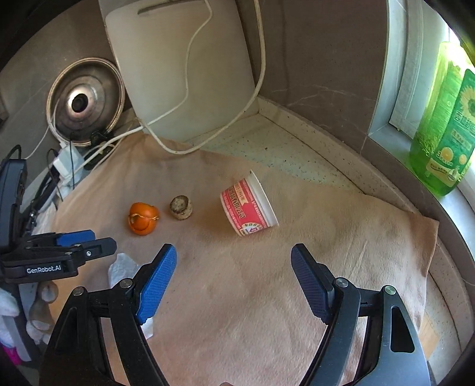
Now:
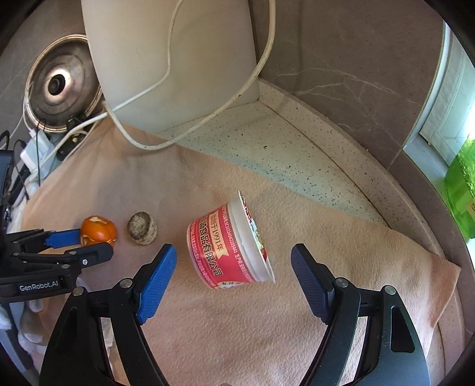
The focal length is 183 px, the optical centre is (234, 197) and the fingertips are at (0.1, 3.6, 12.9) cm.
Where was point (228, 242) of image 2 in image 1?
[248, 197]
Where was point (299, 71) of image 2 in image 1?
[287, 87]
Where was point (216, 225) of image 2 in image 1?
[239, 188]
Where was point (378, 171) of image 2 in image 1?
[353, 156]
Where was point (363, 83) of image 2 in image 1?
[333, 92]
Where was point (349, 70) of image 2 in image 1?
[322, 83]
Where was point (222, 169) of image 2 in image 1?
[236, 163]
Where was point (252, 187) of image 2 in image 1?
[259, 173]
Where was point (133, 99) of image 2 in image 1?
[163, 116]
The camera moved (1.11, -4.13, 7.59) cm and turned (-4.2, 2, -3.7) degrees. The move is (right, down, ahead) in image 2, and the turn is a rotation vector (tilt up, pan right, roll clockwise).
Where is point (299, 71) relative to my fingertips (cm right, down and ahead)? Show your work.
Match in image 1: (287, 87)
Lens distortion: too large to triangulate
Estimated depth ≈ 21.7 cm
Right of the camera ≈ 9.9 cm
Down from the camera ≈ -19.1 cm
Offset = (right, down, depth) − fingertips = (9.9, -19.1, 21.7) − (0.1, 3.6, 12.9) = (9.8, -22.7, 8.8) cm
Is that point where the fingertips would close? no
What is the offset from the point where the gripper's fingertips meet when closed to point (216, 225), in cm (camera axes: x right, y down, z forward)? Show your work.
Match in image 1: (239, 188)
Lens distortion: small
With the camera's turn undone = (239, 188) rotated by (4.2, -2, 3.7) degrees = (234, 175)
Parallax in y = 175 − 225 = -50 px
Pixels from centre = 175 − 197 = -22 px
Depth = (focal length × move down − pixels from centre × move ahead) ÷ parallax = (183 × (-4.13) − (-22) × 7.59) ÷ (-50) = (-755.79 − (-166.98)) ÷ (-50) = -588.81 ÷ (-50) = 11.8 cm
Right of the camera = (x − centre x) × depth ÷ focal length = (216 − 234) × 11.8 ÷ 183 = -1.2 cm
Down from the camera = (y − centre y) × depth ÷ focal length = (225 − 197) × 11.8 ÷ 183 = 1.8 cm
Offset = (right, down, depth) − fingertips = (-1.2, 1.8, 11.8) − (0.1, 3.6, 12.9) = (-1.3, -1.8, -1.1) cm
Is that point where the fingertips would close? no
